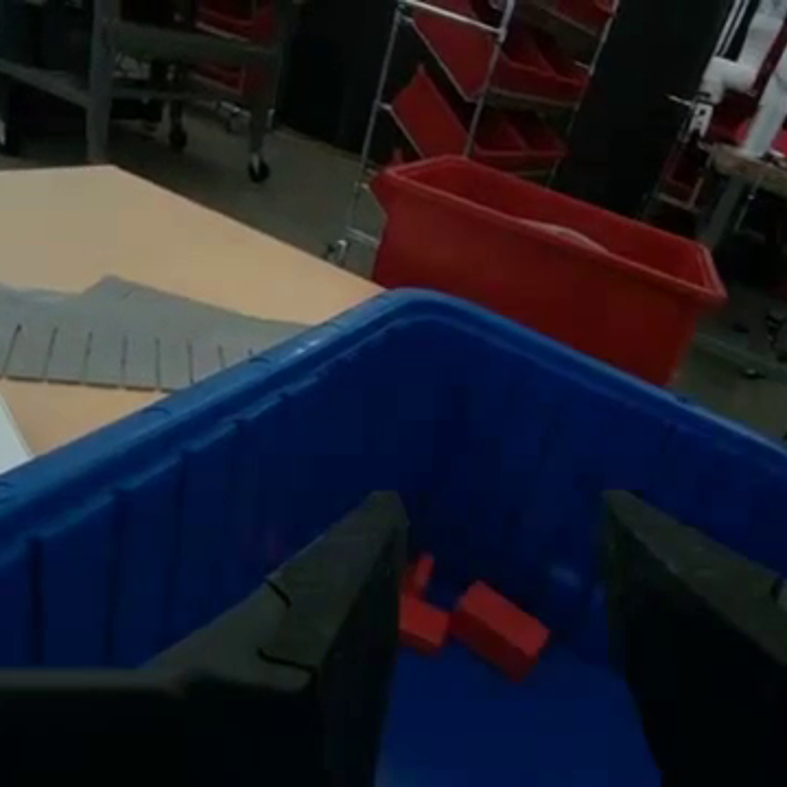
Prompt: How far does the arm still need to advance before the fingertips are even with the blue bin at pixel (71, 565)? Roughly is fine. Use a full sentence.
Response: The approach-axis offset between the TCP and the blue bin at pixel (71, 565) is 9 centimeters.

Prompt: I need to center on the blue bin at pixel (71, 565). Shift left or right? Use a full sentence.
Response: To reach the blue bin at pixel (71, 565), the hand has to go left.

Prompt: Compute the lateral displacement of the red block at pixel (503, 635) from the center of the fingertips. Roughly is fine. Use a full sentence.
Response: Seen from the wrist camera, the red block at pixel (503, 635) is offset from the fingertips by 3 centimeters to the right.

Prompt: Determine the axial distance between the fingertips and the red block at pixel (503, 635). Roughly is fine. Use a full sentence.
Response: The remaining forward travel before the fingers are even with the red block at pixel (503, 635) is 28 centimeters.

